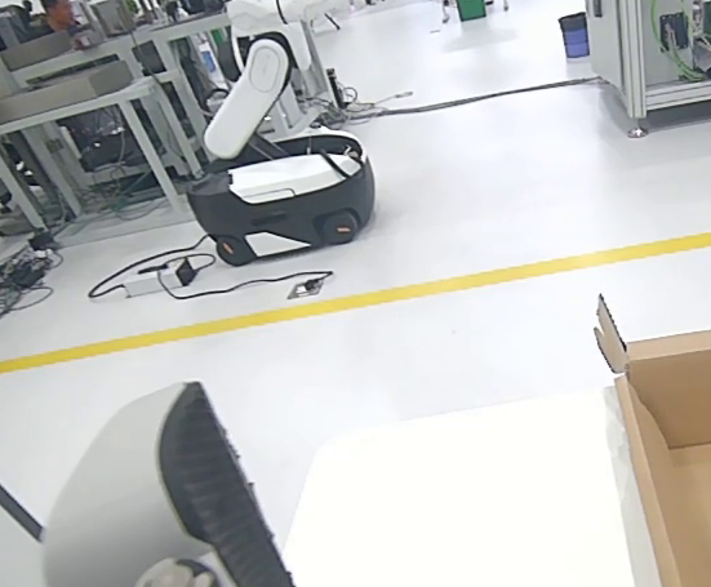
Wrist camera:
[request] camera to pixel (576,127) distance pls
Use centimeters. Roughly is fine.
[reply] 311 centimeters.
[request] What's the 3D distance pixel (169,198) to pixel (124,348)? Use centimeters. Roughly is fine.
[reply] 132 centimeters.
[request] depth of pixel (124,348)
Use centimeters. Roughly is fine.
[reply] 247 centimeters.
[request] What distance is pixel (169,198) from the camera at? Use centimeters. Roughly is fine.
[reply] 360 centimeters.
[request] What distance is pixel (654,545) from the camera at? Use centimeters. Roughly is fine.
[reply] 24 centimeters.
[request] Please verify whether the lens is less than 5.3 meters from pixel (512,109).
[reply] Yes.
